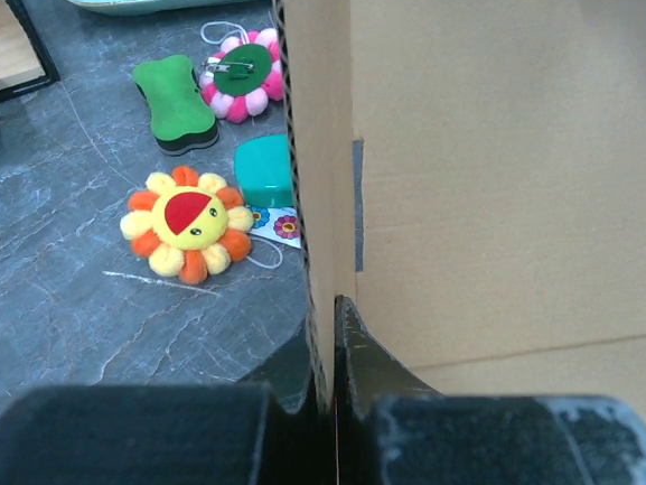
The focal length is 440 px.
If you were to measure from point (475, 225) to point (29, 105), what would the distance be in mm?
299

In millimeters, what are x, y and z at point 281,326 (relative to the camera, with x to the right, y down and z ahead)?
(-22, 45, 235)

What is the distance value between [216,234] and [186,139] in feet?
0.246

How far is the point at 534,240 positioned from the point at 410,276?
0.060 meters

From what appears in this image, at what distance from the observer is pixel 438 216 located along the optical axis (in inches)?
7.55

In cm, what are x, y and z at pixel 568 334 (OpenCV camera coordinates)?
(12.7, 4.7, 22.0)

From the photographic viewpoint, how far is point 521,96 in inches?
6.87

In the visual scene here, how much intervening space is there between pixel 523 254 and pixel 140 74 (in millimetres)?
261

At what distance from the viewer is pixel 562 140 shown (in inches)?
7.18

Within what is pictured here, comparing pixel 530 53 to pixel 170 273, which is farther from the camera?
pixel 170 273

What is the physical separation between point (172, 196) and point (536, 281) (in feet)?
0.640

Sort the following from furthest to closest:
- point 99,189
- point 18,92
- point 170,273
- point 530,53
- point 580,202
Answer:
1. point 18,92
2. point 99,189
3. point 170,273
4. point 580,202
5. point 530,53

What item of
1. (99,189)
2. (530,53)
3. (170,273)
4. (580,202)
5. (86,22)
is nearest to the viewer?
(530,53)

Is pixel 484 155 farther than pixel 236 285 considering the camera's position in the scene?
No

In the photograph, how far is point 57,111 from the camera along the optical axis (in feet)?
0.988

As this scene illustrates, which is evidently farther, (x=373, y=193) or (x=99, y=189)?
(x=99, y=189)

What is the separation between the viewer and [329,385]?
81mm

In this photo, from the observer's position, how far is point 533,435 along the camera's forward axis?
0.030 metres

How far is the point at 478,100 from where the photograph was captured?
17.4cm

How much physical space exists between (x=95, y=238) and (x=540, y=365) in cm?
25.5

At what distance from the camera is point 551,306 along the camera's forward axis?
0.699 feet

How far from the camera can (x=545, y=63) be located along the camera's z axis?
170 mm

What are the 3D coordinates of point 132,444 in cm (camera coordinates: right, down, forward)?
(-1.4, 1.5, 3.1)
